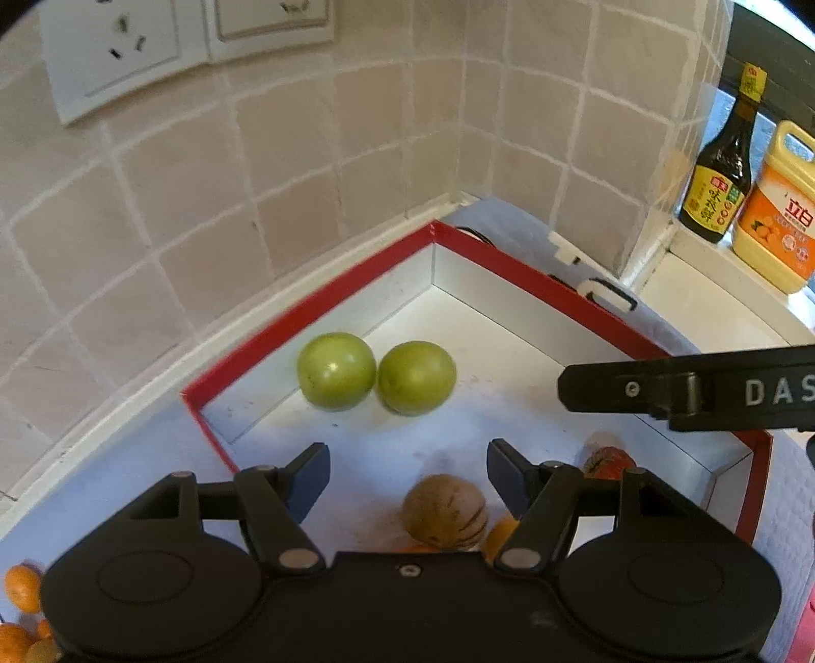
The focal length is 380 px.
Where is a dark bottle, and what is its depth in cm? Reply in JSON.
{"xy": [717, 215], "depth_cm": 35.3}
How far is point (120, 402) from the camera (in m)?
0.222
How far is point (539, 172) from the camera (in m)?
0.297
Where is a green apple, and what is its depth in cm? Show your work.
Location: (337, 364)
Opposite edges: (297, 371), (376, 371)
Apparent span = 376 − 297 = 79 px
Physical span ≈ 4.9 cm
Depth = focal length × physical span ÷ apparent span = 380 × 4.9 ÷ 79 = 23.6 cm
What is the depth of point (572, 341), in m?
0.256
